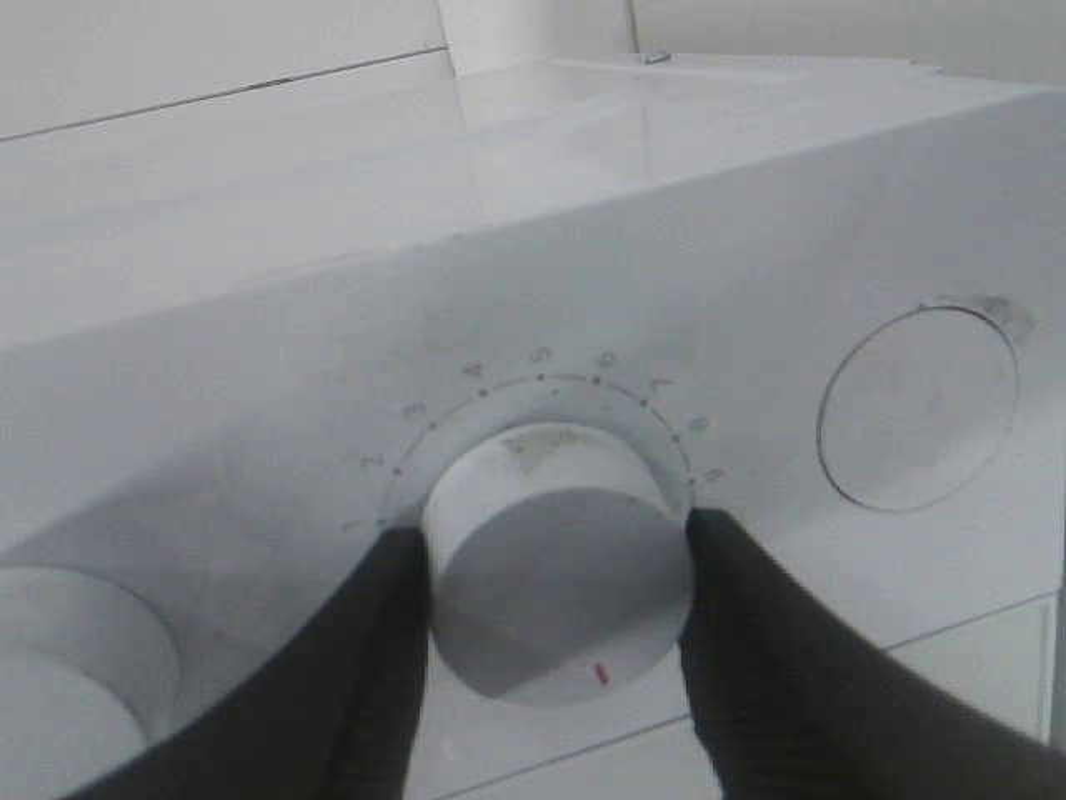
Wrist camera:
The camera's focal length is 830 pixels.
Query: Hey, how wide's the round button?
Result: 1.4 inches
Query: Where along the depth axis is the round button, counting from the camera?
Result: 5.2 inches
